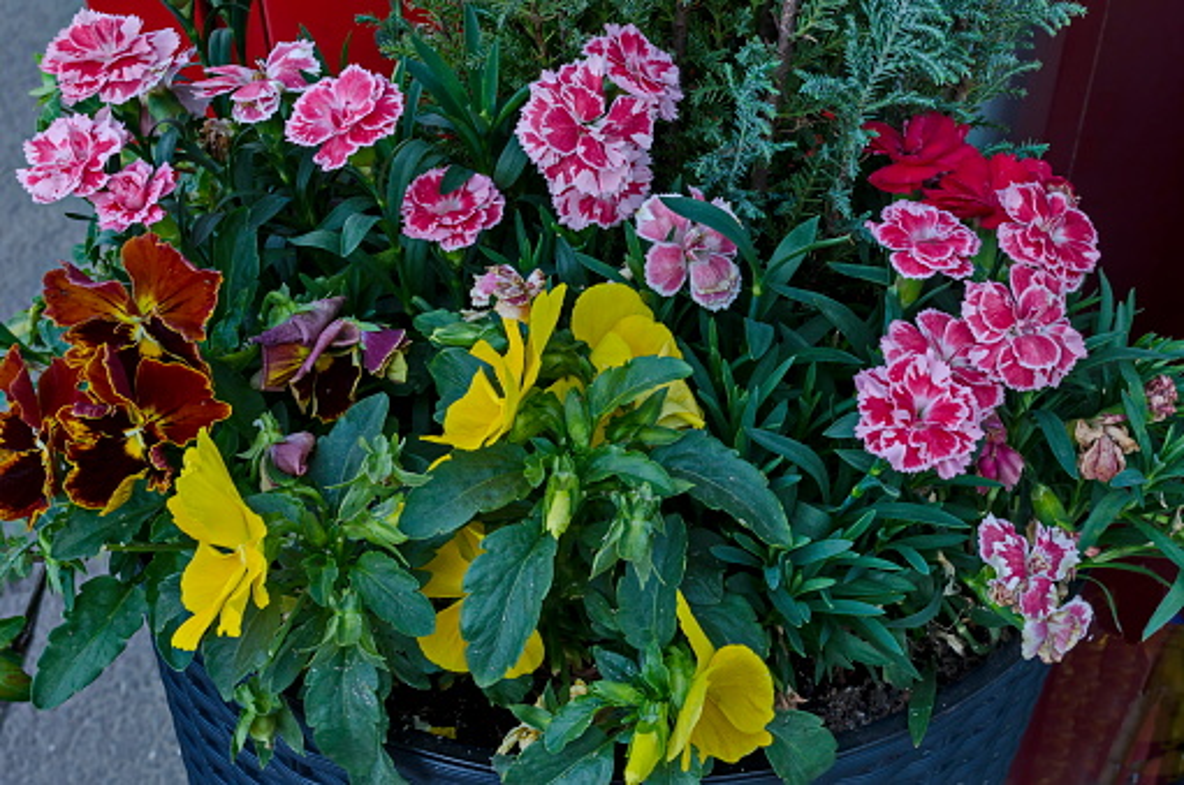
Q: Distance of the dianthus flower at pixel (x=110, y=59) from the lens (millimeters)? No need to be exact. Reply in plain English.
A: The dianthus flower at pixel (x=110, y=59) is at a depth of 702 mm.
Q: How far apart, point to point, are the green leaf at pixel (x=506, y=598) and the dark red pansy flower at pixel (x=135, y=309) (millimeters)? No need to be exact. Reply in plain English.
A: The straight-line distance between the green leaf at pixel (x=506, y=598) and the dark red pansy flower at pixel (x=135, y=309) is 157 mm.
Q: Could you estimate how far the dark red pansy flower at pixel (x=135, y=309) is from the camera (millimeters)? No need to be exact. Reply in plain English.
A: The range from the camera to the dark red pansy flower at pixel (x=135, y=309) is 635 mm.
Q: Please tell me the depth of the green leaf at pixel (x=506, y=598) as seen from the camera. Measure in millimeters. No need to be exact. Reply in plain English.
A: The green leaf at pixel (x=506, y=598) appears at a camera distance of 586 mm.
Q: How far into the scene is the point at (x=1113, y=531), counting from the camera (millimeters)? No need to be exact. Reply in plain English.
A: The camera is separated from the point at (x=1113, y=531) by 679 mm.
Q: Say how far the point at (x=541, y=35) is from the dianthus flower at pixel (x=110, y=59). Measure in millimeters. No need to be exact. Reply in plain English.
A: Between the point at (x=541, y=35) and the dianthus flower at pixel (x=110, y=59), the distance is 160 mm.
